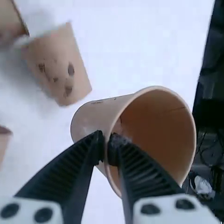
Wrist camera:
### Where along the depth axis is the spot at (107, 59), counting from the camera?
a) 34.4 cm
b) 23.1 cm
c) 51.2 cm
a

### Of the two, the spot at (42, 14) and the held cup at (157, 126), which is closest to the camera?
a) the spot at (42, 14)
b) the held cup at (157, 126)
b

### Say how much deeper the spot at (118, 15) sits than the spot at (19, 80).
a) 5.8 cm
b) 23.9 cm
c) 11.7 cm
a

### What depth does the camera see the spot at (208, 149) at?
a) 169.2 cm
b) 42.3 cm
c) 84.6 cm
a

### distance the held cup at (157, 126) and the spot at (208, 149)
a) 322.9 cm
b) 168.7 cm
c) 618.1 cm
b

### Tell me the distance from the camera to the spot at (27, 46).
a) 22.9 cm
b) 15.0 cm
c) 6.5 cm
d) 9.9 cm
a

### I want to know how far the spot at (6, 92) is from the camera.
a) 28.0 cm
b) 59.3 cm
a

